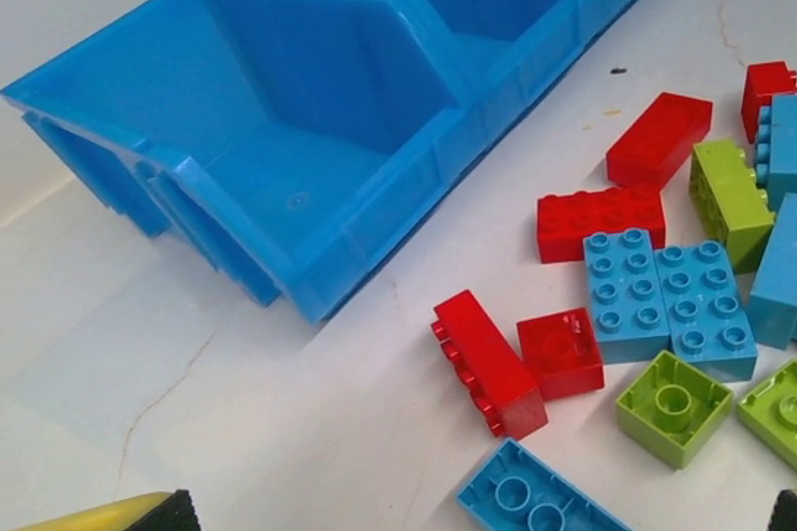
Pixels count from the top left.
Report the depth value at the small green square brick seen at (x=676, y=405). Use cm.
approximately 22.8 cm

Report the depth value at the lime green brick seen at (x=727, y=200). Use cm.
approximately 26.4 cm

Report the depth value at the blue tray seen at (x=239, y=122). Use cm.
approximately 44.3 cm

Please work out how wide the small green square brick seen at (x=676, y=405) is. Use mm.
approximately 34 mm

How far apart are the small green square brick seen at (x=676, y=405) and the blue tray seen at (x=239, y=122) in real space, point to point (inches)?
approximately 15.1 in

